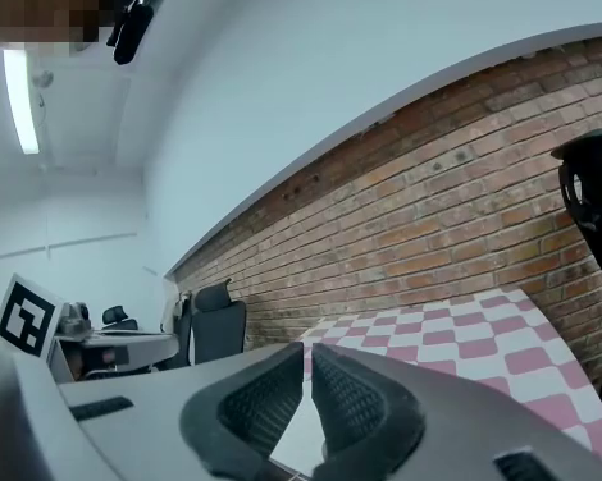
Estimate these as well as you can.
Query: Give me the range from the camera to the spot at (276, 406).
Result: 7.3cm.
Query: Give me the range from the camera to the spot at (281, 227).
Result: 99.7cm.
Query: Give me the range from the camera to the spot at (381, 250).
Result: 69.3cm.
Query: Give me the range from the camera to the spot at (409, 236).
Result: 62.5cm.
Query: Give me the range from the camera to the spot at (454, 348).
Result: 33.0cm.
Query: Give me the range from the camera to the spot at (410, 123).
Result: 56.1cm.
